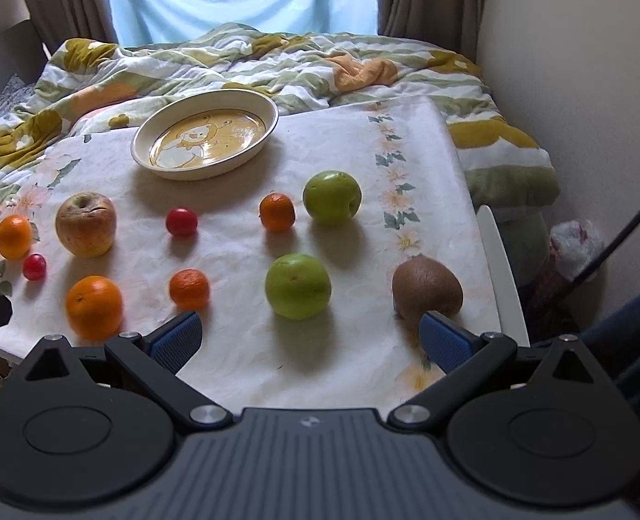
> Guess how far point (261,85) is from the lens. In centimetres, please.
approx. 91.2 cm
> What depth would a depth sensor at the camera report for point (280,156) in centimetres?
approx. 39.8 cm
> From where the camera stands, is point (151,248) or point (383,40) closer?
point (151,248)
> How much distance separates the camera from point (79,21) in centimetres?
approx. 101.1 cm
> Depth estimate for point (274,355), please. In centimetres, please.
approx. 25.5 cm
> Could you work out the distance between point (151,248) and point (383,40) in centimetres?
approx. 121.1 cm
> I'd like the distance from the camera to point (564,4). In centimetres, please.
approx. 52.9 cm
